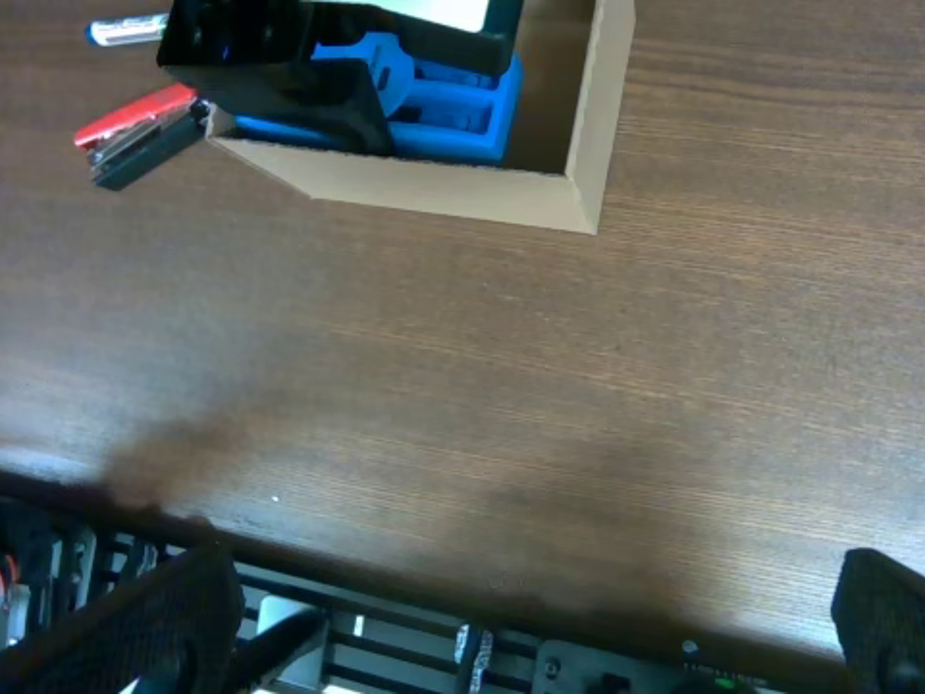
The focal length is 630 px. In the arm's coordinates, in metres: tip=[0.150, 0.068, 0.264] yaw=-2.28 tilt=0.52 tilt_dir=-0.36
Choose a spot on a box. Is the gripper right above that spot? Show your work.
Box: pixel (542, 191)
Going straight down, the gripper lands at: (632, 430)
Gap right in the image ≈ -0.039 m
Gap up in the image ≈ 0.121 m
Image right, in the arm's axes = (cos(yaw), sin(yaw)) = (cos(-2.28), sin(-2.28)) = (-0.651, -0.759)
Image up, in the arm's axes = (-sin(yaw), cos(yaw)) = (0.759, -0.651)
Move = gap right × image right + gap up × image up = -0.039 × (-0.651, -0.759) + 0.121 × (0.759, -0.651) = (0.117, -0.049) m
New position = tip + move = (0.150, 0.068) + (0.117, -0.049) = (0.267, 0.019) m
Distance to move = √(0.117² + (-0.049)²) = 0.127 m
Lined up (within 0.02 m)? 0.127 ≥ 0.02, so no
